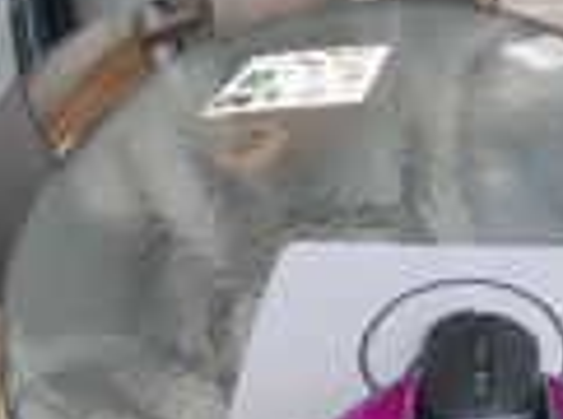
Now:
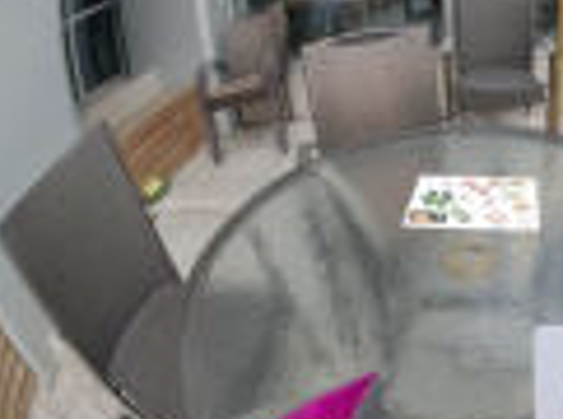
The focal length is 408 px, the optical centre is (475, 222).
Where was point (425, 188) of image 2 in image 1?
[250, 70]
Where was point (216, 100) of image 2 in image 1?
[152, 35]
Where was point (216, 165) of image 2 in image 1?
[155, 102]
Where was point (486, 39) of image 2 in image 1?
out of view
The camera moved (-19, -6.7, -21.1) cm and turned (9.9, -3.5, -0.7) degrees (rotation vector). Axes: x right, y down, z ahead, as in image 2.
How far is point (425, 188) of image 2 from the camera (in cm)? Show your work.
Same point in image 1: (250, 70)
Lens distortion: too large to triangulate
Estimated depth ≈ 73.3 cm
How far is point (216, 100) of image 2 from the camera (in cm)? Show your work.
Same point in image 1: (152, 35)
Lens distortion: too large to triangulate
Estimated depth ≈ 226.9 cm
